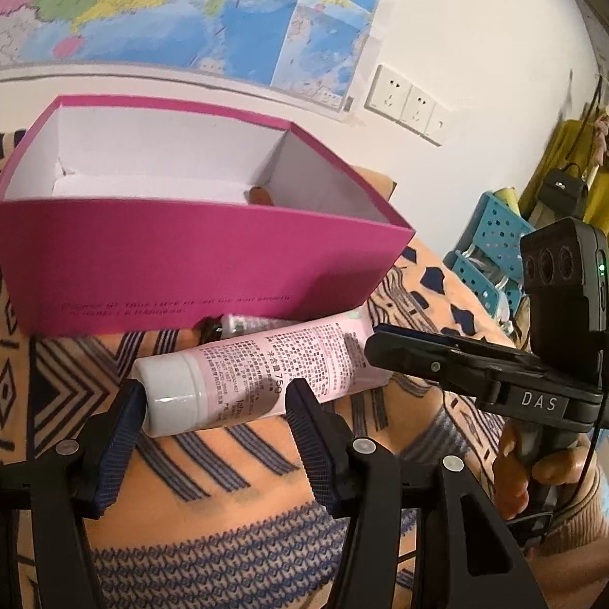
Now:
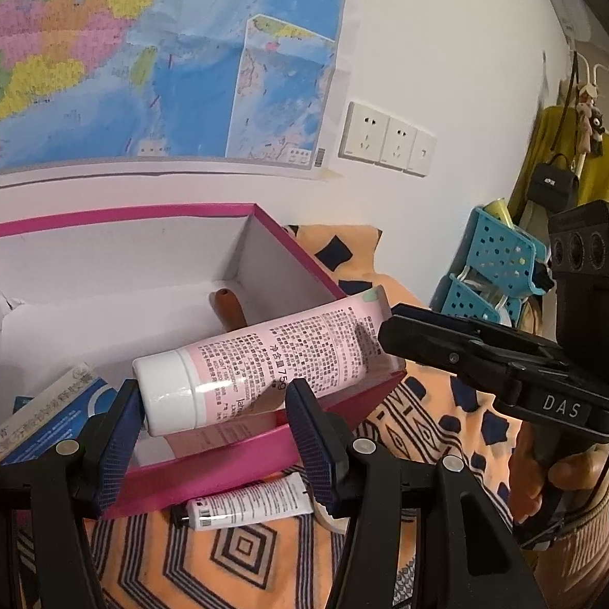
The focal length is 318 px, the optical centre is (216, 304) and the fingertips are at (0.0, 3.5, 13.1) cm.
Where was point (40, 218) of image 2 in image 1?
[114, 96]
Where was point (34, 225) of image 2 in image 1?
[107, 101]
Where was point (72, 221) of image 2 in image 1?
[141, 104]
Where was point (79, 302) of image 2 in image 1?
[128, 179]
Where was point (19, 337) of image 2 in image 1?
[70, 197]
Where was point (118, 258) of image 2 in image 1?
[172, 144]
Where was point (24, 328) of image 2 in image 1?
[74, 192]
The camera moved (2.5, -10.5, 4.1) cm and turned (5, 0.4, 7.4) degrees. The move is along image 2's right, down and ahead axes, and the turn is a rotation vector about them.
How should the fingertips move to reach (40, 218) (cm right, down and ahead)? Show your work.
Same point in image 1: (114, 96)
Lens distortion: too large to triangulate
Estimated depth ≈ 25.5 cm
Right of the camera ≈ -16.3 cm
Down from the camera ≈ -8.0 cm
Offset = (right, down, depth) − fingertips = (-16.3, -8.0, 25.5) − (0.0, 3.5, 13.1) = (-16.3, -11.5, 12.4) cm
Between the fingers? no
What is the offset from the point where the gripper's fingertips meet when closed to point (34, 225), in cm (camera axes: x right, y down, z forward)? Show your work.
Same point in image 1: (107, 101)
Lens distortion: too large to triangulate
Estimated depth ≈ 25.6 cm
Right of the camera ≈ -17.1 cm
Down from the camera ≈ -7.4 cm
Offset = (right, down, depth) − fingertips = (-17.1, -7.4, 25.6) − (0.0, 3.5, 13.1) = (-17.1, -10.9, 12.5) cm
Between the fingers? no
